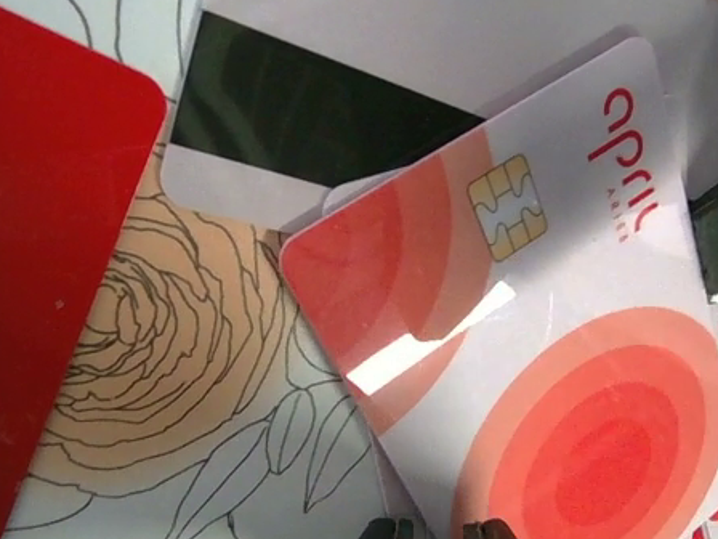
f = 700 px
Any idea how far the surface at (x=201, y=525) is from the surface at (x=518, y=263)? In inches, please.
2 inches.
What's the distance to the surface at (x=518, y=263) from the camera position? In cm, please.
9 centimetres.
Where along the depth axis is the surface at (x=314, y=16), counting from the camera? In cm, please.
7 centimetres.
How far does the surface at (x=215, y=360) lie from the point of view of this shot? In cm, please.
8 centimetres.
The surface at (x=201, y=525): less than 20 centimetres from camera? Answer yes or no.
Yes.
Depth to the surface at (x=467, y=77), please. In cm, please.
8 centimetres.
